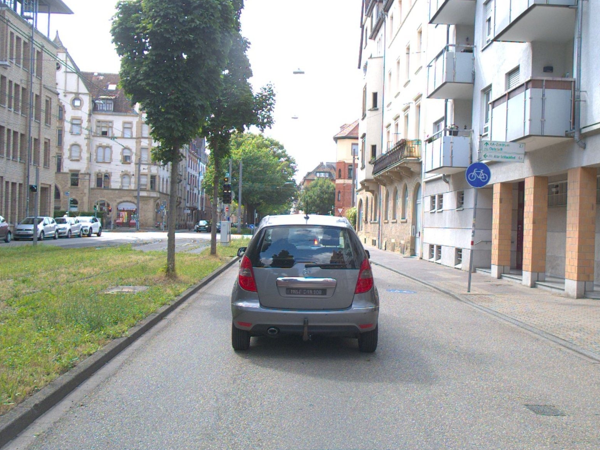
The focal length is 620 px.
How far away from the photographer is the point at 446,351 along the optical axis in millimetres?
7731

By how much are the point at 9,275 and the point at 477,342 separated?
1121cm

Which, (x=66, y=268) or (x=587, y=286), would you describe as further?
(x=66, y=268)

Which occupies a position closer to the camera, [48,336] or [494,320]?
[48,336]

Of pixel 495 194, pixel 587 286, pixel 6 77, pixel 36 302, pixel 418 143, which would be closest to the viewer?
pixel 36 302

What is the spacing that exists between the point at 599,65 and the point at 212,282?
10117 mm

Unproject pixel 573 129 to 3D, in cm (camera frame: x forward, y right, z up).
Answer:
(1392, 616, 205)

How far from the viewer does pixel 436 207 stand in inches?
1053

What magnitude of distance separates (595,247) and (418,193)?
15925 millimetres

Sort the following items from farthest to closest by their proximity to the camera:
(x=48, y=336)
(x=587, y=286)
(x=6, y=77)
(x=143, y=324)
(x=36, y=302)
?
(x=6, y=77)
(x=587, y=286)
(x=36, y=302)
(x=143, y=324)
(x=48, y=336)

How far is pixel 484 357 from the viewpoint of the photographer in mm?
7556

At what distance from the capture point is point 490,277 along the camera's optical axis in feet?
63.2

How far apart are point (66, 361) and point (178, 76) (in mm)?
8845

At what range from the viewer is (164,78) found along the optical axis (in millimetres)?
13622

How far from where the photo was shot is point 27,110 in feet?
155

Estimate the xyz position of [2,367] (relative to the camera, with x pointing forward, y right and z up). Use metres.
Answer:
(5.82, -2.74, -1.26)

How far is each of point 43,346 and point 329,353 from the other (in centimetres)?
315

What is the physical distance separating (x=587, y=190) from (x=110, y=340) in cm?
1092

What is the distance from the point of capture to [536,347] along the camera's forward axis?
27.5 ft

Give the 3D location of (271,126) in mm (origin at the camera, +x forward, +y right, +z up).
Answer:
(23401, -1092, 3551)

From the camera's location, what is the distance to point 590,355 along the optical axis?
26.7 feet

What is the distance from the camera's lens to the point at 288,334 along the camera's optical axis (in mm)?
7204

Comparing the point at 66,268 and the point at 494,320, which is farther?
the point at 66,268
